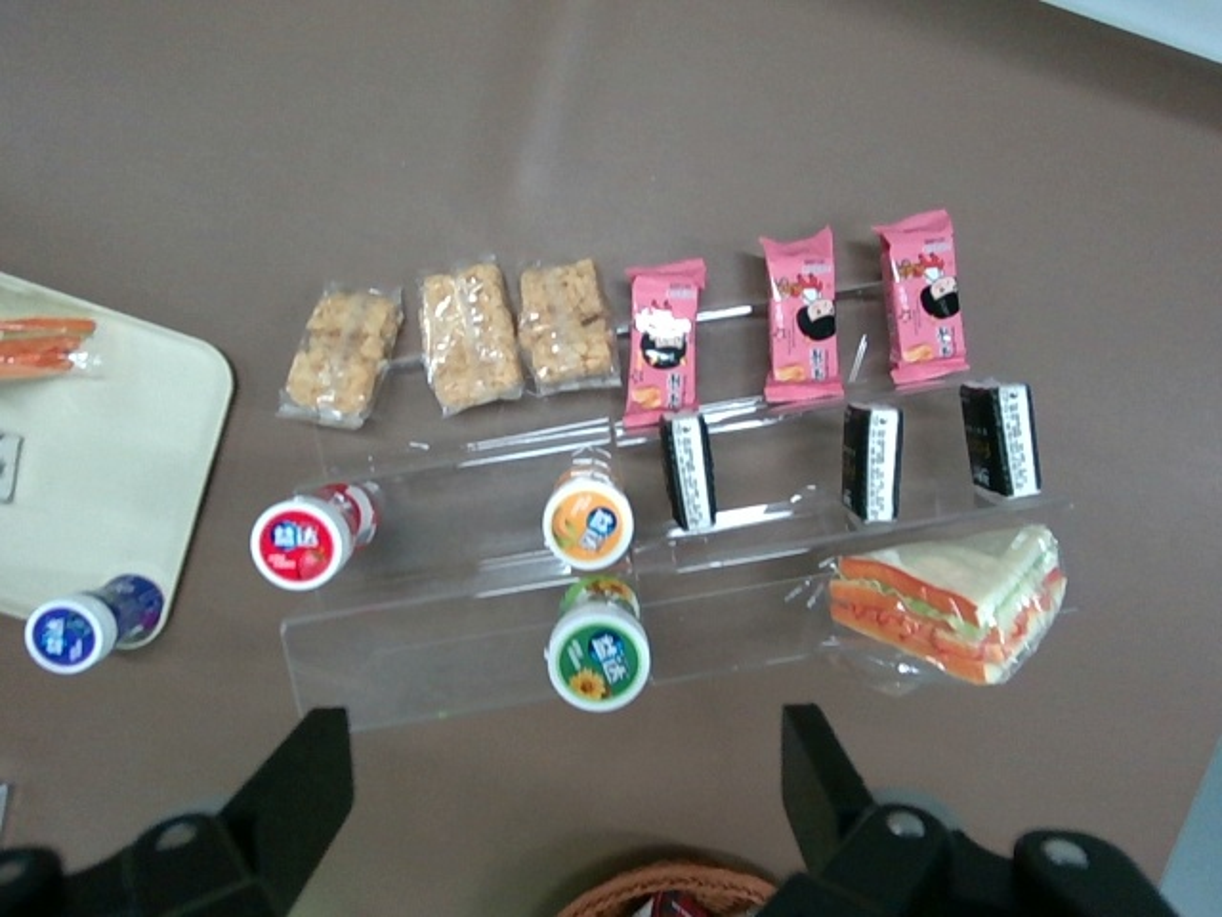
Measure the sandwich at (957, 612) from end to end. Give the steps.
Actual size ≈ 12.5 cm
Endpoints: (853, 628), (1062, 596)
Size in pixels = √((1062 − 853)² + (628 − 596)²) = 211 px
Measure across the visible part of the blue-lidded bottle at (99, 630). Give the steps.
Actual size ≈ 4.8 cm
Endpoints: (82, 592), (109, 652)
Size in pixels = √((109 − 82)² + (652 − 592)²) = 66 px
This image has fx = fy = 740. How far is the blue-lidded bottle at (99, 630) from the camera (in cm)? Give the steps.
Depth = focal length × actual size / size in pixels = 740 × 4.8 / 66 = 53.8 cm
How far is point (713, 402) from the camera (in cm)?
61.0
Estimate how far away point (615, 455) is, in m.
0.61
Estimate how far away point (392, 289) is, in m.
0.59
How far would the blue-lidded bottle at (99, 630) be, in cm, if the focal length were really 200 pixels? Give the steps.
Depth = focal length × actual size / size in pixels = 200 × 4.8 / 66 = 14.5 cm
